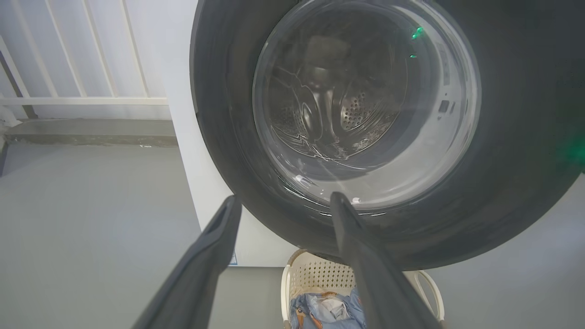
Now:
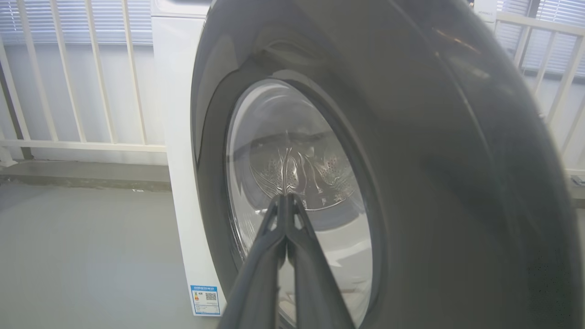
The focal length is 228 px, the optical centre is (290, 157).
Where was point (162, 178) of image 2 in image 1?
[168, 132]
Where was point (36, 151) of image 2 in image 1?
[39, 109]
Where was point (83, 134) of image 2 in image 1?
[82, 88]
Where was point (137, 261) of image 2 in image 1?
[151, 214]
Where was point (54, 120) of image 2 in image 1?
[50, 74]
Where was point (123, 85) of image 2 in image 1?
[116, 31]
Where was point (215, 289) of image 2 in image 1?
hidden
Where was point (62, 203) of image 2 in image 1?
[72, 160]
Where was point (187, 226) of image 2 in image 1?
[196, 178]
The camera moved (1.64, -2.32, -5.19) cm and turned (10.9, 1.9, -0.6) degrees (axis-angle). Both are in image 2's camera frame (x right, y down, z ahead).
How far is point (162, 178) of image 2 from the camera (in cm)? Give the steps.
Match in image 1: (168, 132)
Lens distortion: small
Without the rotation = (168, 132) rotated by (-10.9, -1.9, 0.6) degrees = (159, 174)
Disparity in y = 174 - 178 = -4 px, too small to triangulate
Depth ≈ 121.6 cm
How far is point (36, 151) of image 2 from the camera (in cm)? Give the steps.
Match in image 1: (39, 109)
Lens distortion: too large to triangulate
Depth ≈ 126.6 cm
